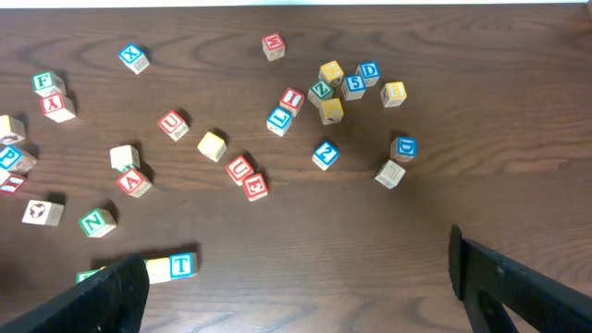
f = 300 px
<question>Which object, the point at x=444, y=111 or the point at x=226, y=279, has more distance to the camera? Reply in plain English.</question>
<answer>It would be the point at x=444, y=111.</answer>
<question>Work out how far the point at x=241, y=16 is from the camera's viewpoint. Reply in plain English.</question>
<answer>I'd say 559 mm.</answer>
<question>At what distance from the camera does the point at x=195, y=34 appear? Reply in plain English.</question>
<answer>I'd estimate 541 mm.</answer>
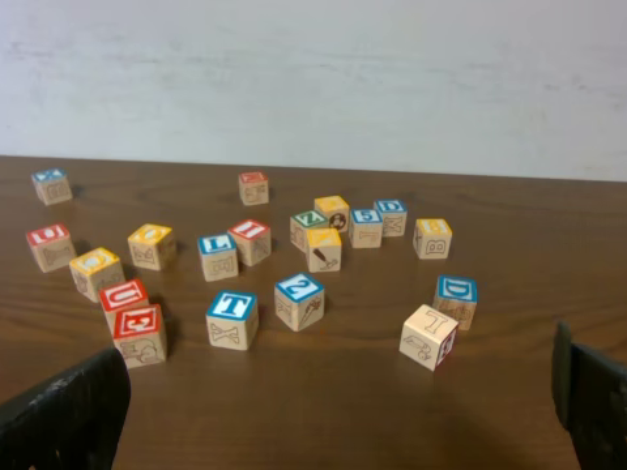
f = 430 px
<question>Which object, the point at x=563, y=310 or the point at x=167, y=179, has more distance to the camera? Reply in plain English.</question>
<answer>It would be the point at x=167, y=179.</answer>
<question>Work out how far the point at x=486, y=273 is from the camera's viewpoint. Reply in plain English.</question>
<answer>I'd say 411 mm.</answer>
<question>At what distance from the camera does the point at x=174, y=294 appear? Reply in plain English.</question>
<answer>I'd estimate 377 mm.</answer>
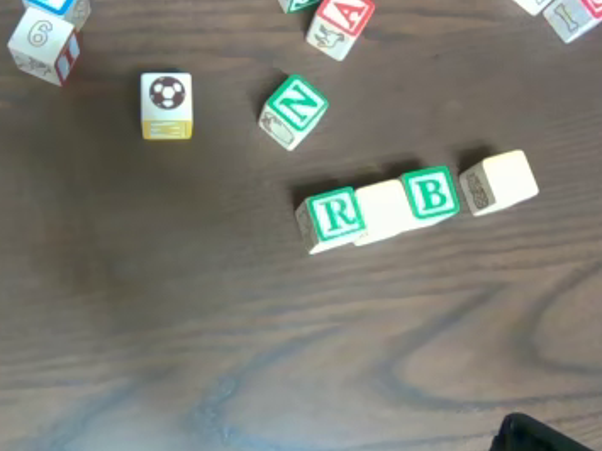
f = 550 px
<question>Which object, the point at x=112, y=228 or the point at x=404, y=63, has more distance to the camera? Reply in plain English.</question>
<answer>It would be the point at x=404, y=63.</answer>
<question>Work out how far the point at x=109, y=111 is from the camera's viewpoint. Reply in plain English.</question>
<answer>I'd say 341 mm.</answer>
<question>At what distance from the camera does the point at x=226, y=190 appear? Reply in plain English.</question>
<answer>I'd estimate 347 mm.</answer>
